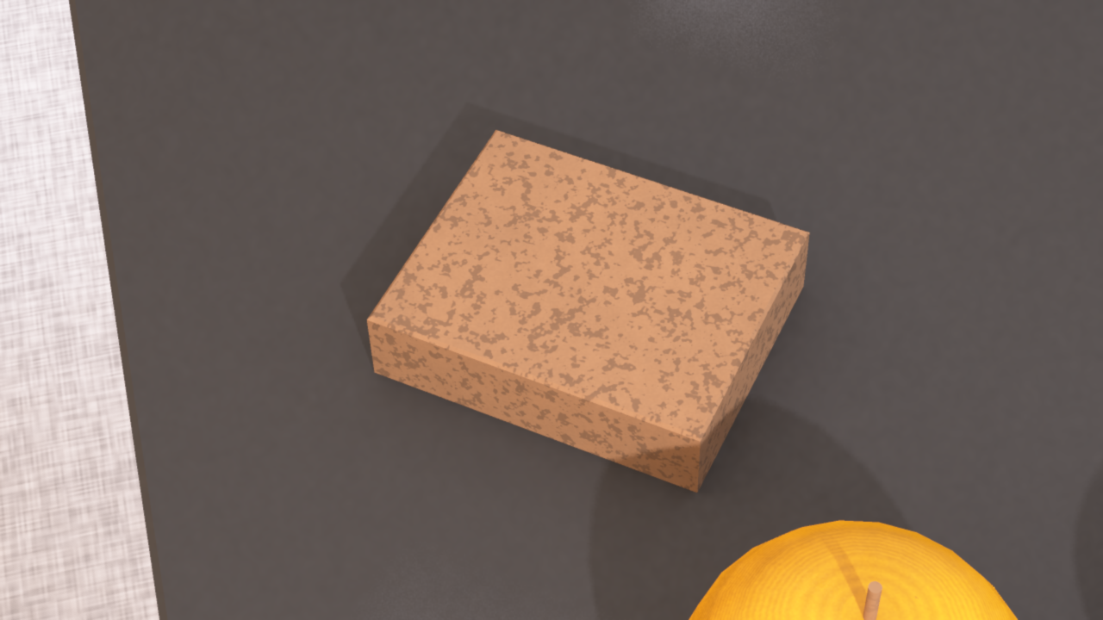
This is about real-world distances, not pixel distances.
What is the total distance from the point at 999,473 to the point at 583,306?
10.4 cm

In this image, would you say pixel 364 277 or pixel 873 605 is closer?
pixel 873 605

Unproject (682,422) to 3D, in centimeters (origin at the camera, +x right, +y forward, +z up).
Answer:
(2.9, 45.7, -2.5)

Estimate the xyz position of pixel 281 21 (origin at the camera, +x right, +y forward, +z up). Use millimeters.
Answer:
(-76, 576, 82)

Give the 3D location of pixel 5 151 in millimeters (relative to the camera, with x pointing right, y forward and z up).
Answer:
(-455, 1696, 132)

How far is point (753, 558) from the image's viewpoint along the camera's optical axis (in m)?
0.395

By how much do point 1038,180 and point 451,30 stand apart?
167 millimetres

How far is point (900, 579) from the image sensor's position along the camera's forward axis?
0.380 meters

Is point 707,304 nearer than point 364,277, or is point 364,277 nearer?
point 707,304

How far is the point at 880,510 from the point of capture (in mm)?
467

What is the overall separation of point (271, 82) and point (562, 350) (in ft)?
0.459

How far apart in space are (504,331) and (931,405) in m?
0.104

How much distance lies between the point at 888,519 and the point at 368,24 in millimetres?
212

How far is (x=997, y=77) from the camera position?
1.823 feet

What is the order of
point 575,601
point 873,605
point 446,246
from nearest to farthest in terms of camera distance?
point 873,605
point 575,601
point 446,246

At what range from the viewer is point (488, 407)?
0.483m

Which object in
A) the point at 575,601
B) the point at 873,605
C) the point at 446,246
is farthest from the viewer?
the point at 446,246

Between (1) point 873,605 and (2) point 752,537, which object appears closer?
(1) point 873,605

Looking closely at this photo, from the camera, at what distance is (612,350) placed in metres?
0.470

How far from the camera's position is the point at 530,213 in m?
0.498

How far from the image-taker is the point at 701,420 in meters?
0.457

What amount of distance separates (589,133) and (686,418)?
0.115 meters

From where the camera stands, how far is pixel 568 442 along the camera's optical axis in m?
0.479
